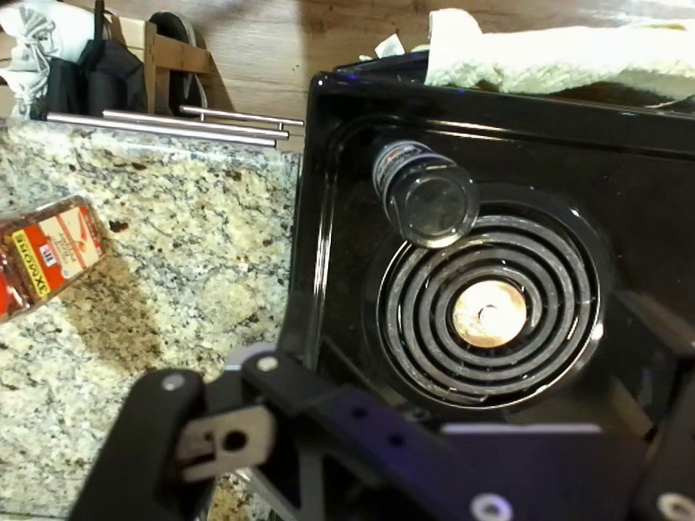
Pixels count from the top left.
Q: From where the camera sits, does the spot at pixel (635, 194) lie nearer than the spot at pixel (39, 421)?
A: yep
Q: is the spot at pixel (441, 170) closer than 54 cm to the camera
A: yep
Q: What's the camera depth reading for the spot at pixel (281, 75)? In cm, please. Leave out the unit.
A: 120.0
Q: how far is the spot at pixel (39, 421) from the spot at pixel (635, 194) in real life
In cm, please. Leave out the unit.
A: 51.6
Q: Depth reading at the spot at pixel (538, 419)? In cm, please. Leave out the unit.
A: 42.1
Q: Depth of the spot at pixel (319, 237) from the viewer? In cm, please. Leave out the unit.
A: 36.6
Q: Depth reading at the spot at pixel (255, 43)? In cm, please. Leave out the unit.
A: 117.9
